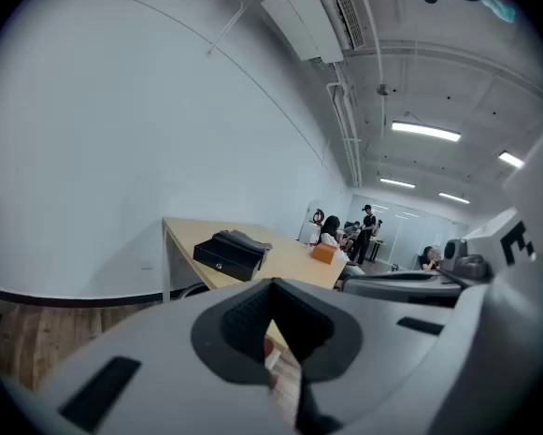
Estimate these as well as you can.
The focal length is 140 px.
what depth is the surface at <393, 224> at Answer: About 383.0 cm.
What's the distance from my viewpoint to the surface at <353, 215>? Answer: The camera is 455.6 cm from the surface at <353, 215>.
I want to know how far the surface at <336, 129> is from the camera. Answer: Somewhere near 277.2 cm.
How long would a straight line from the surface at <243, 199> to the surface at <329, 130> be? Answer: It's about 243.1 cm.
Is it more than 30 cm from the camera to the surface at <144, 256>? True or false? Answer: true
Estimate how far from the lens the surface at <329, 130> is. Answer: It's about 245.3 cm away.
